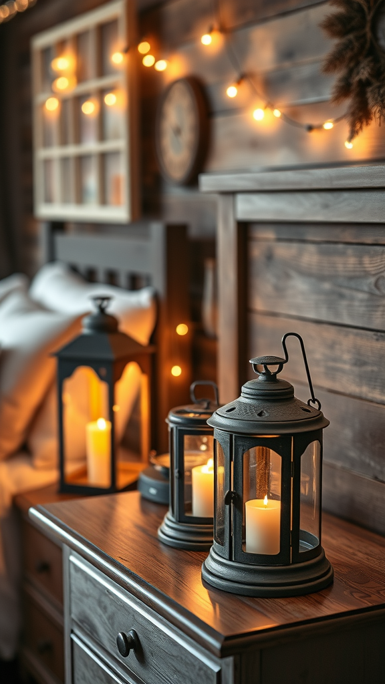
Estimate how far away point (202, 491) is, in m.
1.441
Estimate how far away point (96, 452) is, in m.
2.096
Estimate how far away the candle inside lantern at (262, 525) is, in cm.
122.8
